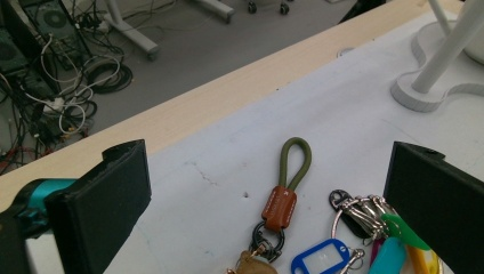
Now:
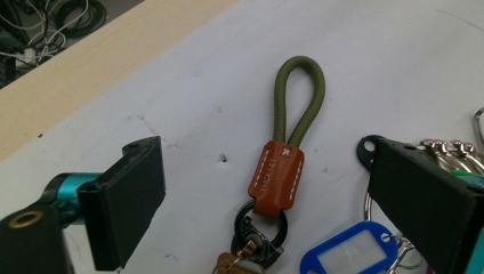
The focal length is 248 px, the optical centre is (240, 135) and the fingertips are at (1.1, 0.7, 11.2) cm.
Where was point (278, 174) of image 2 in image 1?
[281, 206]
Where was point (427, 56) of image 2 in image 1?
[374, 145]
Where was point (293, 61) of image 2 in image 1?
[293, 139]
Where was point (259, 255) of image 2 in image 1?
[266, 255]
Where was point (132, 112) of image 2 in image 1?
[188, 160]
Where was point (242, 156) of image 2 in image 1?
[258, 195]
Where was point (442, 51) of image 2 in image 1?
[383, 144]
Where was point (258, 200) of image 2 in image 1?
[268, 220]
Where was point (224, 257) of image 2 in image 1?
[244, 253]
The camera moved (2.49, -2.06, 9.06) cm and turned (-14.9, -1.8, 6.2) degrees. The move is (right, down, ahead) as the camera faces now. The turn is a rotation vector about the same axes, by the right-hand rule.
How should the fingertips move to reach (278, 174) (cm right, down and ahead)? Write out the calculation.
Same point in image 1: (281, 206)
Lens distortion: small
Corrected for the turn = (281, 206) rotated by (14.9, 1.8, -6.2) degrees = (291, 135)
Disparity in y = 135 − 174 = -39 px
Pixels from centre = 135 − 135 = 0 px
Depth = (focal length × move down − pixels from centre × move ahead) ÷ disparity = (248 × (-2.06) − 0 × 9.06) ÷ (-39) = (-510.88 − 0) ÷ (-39) = -510.88 ÷ (-39) = 13.1 cm
Right of the camera = (x − centre x) × depth ÷ focal length = (278 − 240) × 13.1 ÷ 248 = 2.0 cm
Down from the camera = (y − centre y) × depth ÷ focal length = (174 − 135) × 13.1 ÷ 248 = 2.1 cm
From the fingertips = (right, down, depth) − fingertips = (2.0, 2.1, 13.1) − (1.1, 0.7, 11.2) = (0.9, 1.4, 1.9) cm
Would the fingertips close on that exact spot? no
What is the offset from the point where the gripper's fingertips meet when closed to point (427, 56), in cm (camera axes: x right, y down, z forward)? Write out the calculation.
Same point in image 1: (374, 145)
Lens distortion: small
Corrected for the turn = (374, 145) rotated by (14.9, 1.8, -6.2) degrees = (385, 63)
Disparity in x = 385 − 427 = -42 px
Pixels from centre = 385 − 240 = 145 px
Depth = (focal length × move right − pixels from centre × move ahead) ÷ disparity = (248 × 2.49 − 145 × 9.06) ÷ (-42) = (617.52 − 1313.7) ÷ (-42) = -696.18 ÷ (-42) = 16.6 cm
Right of the camera ≈ 12.7 cm
Down from the camera ≈ -5.4 cm
From the fingertips = (right, down, depth) − fingertips = (12.7, -5.4, 16.6) − (1.1, 0.7, 11.2) = (11.6, -6.1, 5.4) cm
Would the fingertips close on that exact spot? no
